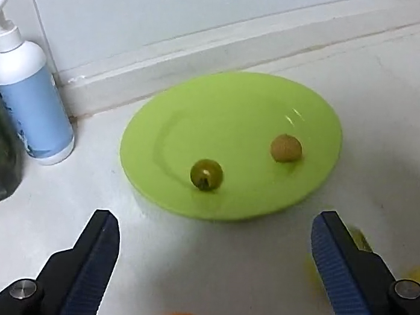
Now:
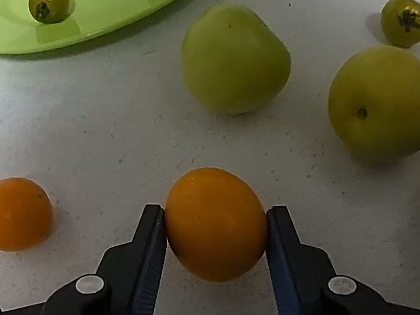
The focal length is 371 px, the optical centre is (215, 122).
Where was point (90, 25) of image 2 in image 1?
[239, 207]
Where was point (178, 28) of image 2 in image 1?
[301, 218]
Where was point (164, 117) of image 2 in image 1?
[286, 287]
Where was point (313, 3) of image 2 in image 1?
[399, 207]
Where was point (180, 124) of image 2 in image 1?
[296, 294]
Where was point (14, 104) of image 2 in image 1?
[174, 251]
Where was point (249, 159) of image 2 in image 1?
out of view
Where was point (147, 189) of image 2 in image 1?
out of view
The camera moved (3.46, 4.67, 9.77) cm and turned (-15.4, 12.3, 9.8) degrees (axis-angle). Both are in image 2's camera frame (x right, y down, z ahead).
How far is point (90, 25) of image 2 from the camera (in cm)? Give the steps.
Same point in image 1: (239, 207)
Lens distortion: too large to triangulate
Estimated depth ≈ 20.6 cm
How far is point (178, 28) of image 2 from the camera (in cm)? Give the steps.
Same point in image 1: (301, 218)
Lens distortion: too large to triangulate
Estimated depth ≈ 22.2 cm
